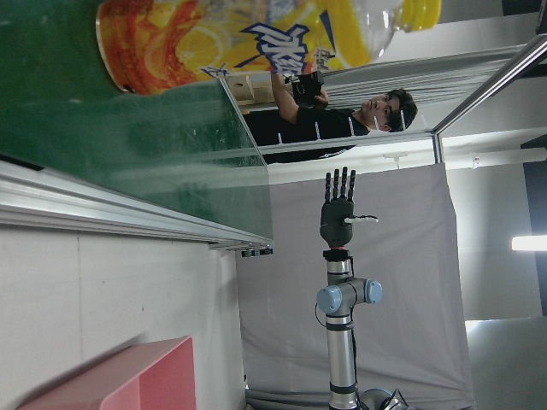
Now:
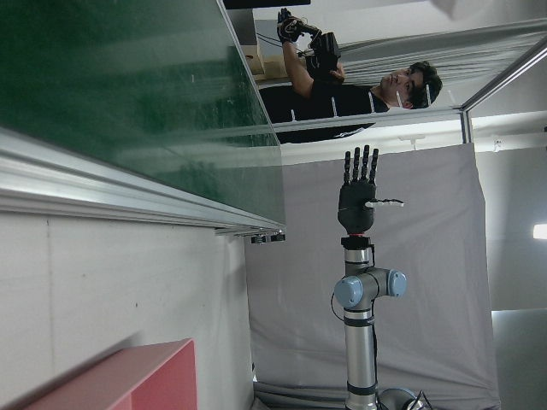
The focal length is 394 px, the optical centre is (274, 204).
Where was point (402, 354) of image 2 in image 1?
[384, 359]
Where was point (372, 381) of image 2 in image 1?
[352, 381]
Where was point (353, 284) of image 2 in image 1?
[333, 292]
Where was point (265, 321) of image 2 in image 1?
[255, 331]
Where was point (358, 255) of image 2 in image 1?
[339, 267]
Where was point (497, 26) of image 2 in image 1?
[469, 54]
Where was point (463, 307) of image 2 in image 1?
[439, 314]
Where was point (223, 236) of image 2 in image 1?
[216, 250]
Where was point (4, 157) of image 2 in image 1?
[107, 203]
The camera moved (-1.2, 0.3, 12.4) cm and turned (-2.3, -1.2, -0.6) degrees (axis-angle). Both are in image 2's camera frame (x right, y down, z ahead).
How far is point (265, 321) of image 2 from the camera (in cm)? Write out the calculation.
Match in image 1: (255, 331)
Lens distortion: small
With the camera's turn undone = (255, 331) rotated by (2.3, 1.2, 0.6) degrees = (262, 313)
Disparity in y = 313 - 321 = -8 px, too small to triangulate
Estimated depth ≈ 158.8 cm
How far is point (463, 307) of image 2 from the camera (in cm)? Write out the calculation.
Match in image 1: (439, 314)
Lens distortion: small
With the camera's turn undone = (439, 314) rotated by (2.3, 1.2, 0.6) degrees = (446, 300)
Disparity in x = 446 - 463 = -17 px
Pixels from centre = 446 - 274 = 172 px
Depth = (focal length · move right - pixels from centre · move ahead) / disparity = (394 · (-1.2) - 172 · 12.4) / (-17) = (-472.8 - 2132.8) / (-17) = -2605.6 / (-17) = 153.3 cm
